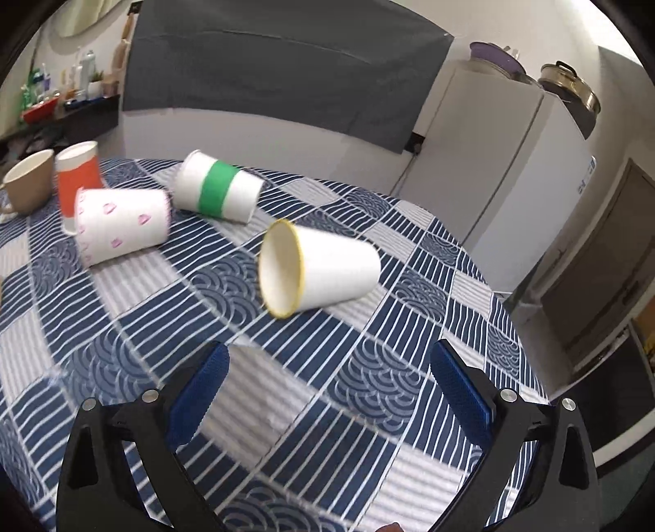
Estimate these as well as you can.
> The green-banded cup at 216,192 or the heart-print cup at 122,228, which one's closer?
heart-print cup
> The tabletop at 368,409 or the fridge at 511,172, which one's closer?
tabletop
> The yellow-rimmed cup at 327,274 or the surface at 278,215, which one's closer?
yellow-rimmed cup at 327,274
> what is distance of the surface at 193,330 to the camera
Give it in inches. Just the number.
6.7
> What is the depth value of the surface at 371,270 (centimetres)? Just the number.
22.0
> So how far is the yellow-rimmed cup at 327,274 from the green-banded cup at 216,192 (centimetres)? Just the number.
15.3
